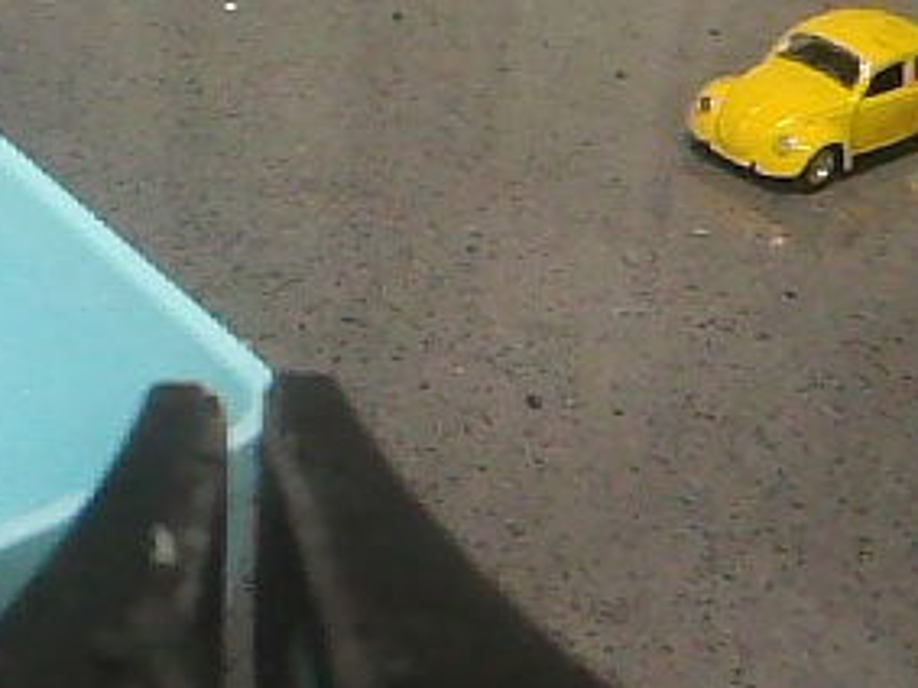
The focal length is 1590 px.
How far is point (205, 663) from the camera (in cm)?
8.0
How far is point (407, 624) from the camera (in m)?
0.08
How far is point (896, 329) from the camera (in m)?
0.45
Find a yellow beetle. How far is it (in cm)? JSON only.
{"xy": [854, 82], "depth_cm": 51.7}
